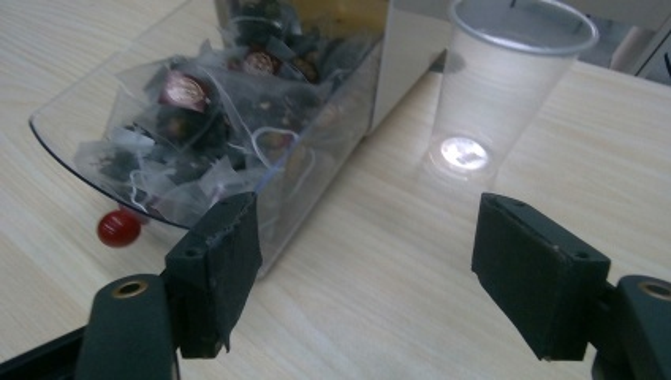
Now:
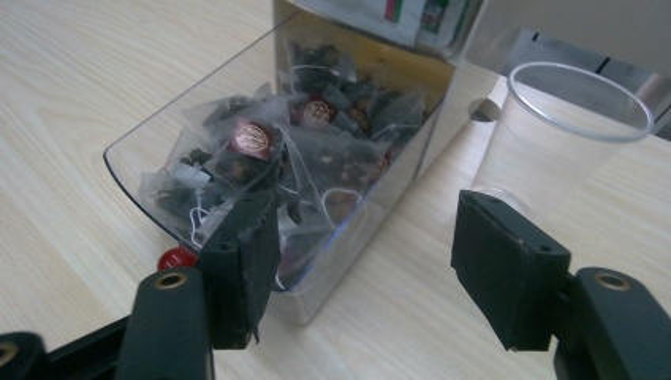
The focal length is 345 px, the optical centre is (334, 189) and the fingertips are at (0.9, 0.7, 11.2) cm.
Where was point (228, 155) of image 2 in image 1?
[163, 111]
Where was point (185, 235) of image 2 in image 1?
[126, 196]
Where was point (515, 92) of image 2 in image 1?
[457, 22]
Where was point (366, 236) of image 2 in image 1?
[320, 188]
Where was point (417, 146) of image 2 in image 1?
[364, 90]
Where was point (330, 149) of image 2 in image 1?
[268, 94]
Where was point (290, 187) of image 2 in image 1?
[239, 144]
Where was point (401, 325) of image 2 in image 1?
[362, 272]
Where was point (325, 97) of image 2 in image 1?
[268, 50]
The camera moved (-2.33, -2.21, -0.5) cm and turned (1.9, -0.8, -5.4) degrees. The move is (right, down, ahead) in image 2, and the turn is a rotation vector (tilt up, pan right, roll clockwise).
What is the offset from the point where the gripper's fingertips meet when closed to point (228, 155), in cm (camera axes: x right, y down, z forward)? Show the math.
Match in image 1: (163, 111)
Lens distortion: small
Corrected for the turn = (163, 111) rotated by (-1.9, 0.8, 5.4) degrees = (178, 108)
Parallax in x = 178 - 228 = -50 px
Pixels from centre = 178 - 334 = -156 px
Depth = (focal length * move right - pixels from centre * move ahead) / parallax = (345 * (-2.33) - (-156) * (-0.5)) / (-50) = (-803.85 - 78) / (-50) = -881.85 / (-50) = 17.6 cm
Right of the camera = (x - centre x) * depth / focal length = (228 - 334) * 17.6 / 345 = -5.4 cm
Down from the camera = (y - centre y) * depth / focal length = (155 - 189) * 17.6 / 345 = -1.7 cm
Offset = (right, down, depth) - fingertips = (-5.4, -1.7, 17.6) - (0.9, 0.7, 11.2) = (-6.3, -2.4, 6.4) cm
Between the fingers? no
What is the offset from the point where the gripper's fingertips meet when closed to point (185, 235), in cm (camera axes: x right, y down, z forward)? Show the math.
Match in image 1: (126, 196)
Lens distortion: small
Corrected for the turn = (126, 196) rotated by (-1.9, 0.8, 5.4) degrees = (132, 188)
Parallax in x = 132 - 185 = -53 px
Pixels from centre = 132 - 334 = -202 px
Depth = (focal length * move right - pixels from centre * move ahead) / parallax = (345 * (-2.33) - (-202) * (-0.5)) / (-53) = (-803.85 - 101) / (-53) = -904.85 / (-53) = 17.1 cm
Right of the camera = (x - centre x) * depth / focal length = (185 - 334) * 17.1 / 345 = -7.4 cm
Down from the camera = (y - centre y) * depth / focal length = (235 - 189) * 17.1 / 345 = 2.3 cm
Offset = (right, down, depth) - fingertips = (-7.4, 2.3, 17.1) - (0.9, 0.7, 11.2) = (-8.3, 1.6, 5.9) cm
Between the fingers? no
